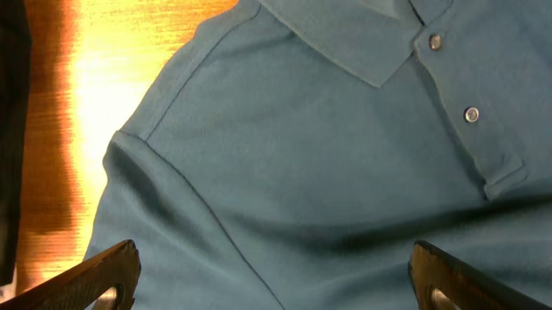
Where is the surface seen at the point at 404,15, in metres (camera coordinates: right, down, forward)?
(0.084, -0.091, 0.181)

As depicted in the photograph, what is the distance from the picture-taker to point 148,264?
21.2 cm

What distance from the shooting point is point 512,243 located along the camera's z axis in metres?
0.20

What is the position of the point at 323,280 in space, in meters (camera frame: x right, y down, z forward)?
(0.036, 0.095, 0.212)

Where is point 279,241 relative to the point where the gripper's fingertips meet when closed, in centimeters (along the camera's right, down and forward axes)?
(0.3, 3.1, 11.6)

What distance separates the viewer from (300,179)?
205mm

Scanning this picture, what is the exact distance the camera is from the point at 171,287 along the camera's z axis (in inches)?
8.44

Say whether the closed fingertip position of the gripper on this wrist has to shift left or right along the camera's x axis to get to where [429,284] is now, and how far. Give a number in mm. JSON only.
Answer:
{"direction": "right", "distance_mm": 47}

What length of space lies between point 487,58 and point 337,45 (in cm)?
9.7

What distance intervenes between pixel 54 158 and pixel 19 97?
4.8 centimetres

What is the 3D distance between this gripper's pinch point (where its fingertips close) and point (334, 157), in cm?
11.9

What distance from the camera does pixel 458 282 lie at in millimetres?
70

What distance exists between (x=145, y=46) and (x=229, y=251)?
0.17 meters

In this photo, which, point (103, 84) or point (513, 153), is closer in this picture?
point (513, 153)

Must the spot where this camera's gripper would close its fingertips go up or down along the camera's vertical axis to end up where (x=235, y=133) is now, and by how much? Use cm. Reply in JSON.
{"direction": "up", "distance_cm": 4.9}

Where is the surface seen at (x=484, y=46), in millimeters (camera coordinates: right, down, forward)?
(135, -71, 179)

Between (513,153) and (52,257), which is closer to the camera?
(513,153)

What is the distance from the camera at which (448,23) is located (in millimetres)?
178

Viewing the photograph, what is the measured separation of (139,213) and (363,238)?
16.8cm

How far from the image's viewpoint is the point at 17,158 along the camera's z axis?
190 mm

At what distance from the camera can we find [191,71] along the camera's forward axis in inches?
7.68

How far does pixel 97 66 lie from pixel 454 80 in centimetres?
25.3

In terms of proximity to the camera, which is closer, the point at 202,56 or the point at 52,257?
the point at 202,56

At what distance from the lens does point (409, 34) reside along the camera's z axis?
18.2 centimetres

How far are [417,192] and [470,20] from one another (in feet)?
0.39
